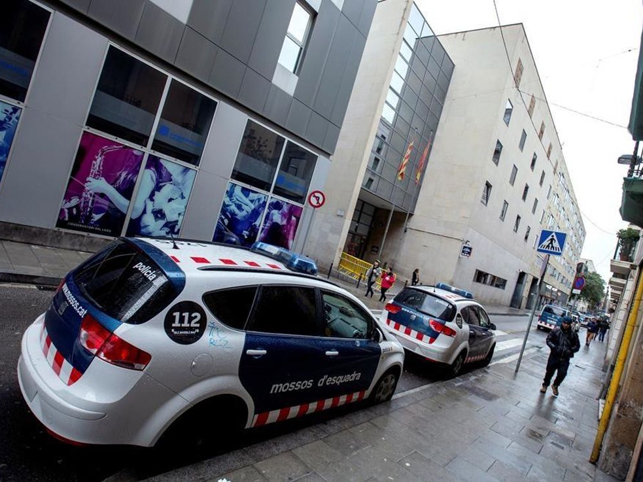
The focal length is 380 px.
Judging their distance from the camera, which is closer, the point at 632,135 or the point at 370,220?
the point at 632,135

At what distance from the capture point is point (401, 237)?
2757 cm

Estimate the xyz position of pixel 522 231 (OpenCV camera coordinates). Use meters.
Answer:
(20.00, -0.91, 35.89)

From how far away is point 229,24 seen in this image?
9954mm

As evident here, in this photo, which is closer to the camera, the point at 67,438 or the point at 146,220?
the point at 67,438

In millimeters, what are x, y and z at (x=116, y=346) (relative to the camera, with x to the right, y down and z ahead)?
(-1340, 696, 2566)

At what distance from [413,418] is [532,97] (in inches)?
1308

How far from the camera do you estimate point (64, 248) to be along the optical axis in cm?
869

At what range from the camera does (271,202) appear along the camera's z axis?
41.8 ft

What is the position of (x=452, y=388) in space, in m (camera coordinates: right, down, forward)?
(2.44, 2.73, 6.82)

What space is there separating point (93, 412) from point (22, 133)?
7324 millimetres

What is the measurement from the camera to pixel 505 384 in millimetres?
8259

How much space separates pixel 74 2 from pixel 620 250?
83.2ft

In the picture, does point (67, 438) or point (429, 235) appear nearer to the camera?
point (67, 438)

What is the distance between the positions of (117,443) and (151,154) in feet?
27.2

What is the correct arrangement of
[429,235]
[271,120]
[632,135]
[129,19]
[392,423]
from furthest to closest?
[429,235]
[271,120]
[129,19]
[632,135]
[392,423]

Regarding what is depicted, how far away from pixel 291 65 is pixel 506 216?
2572cm

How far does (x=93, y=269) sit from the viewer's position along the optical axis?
127 inches

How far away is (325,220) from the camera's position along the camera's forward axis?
21.2m

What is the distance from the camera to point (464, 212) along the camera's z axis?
2522cm

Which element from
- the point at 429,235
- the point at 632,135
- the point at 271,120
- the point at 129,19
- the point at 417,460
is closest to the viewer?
the point at 417,460

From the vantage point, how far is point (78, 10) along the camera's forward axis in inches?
306

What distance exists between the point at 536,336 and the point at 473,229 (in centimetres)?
828
